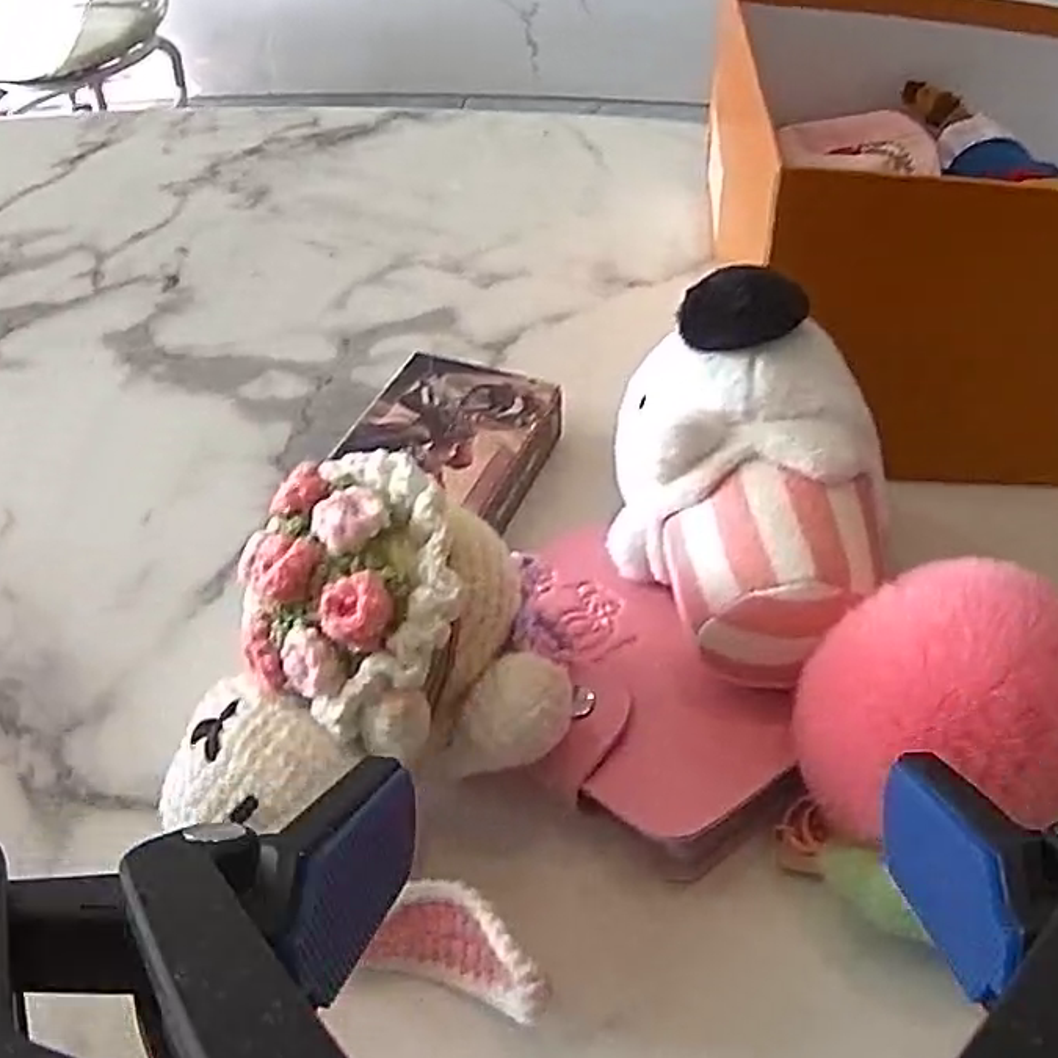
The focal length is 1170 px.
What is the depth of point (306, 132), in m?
0.595
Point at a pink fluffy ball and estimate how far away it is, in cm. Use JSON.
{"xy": [950, 695], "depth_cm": 24.5}
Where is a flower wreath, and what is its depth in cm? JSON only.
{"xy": [370, 632], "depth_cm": 23.8}
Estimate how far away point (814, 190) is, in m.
0.332
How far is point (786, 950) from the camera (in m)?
0.274
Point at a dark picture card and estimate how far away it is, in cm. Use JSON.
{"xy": [464, 428], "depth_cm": 37.6}
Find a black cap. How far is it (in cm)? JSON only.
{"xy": [743, 309], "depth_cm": 29.9}
